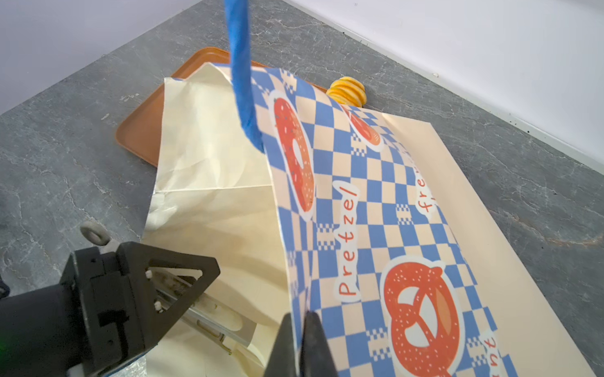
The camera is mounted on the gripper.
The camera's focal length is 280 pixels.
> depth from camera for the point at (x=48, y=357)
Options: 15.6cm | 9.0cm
15.6cm
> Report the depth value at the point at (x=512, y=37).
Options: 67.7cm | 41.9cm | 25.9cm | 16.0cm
41.9cm
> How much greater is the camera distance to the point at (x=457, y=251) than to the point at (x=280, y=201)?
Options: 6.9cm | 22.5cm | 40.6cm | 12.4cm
12.4cm
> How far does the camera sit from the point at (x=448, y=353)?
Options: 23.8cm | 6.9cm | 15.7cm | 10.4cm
15.7cm
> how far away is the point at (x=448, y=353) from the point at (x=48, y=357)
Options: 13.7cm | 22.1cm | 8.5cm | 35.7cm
22.1cm
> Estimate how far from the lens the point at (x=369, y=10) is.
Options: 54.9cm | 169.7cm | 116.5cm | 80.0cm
54.9cm
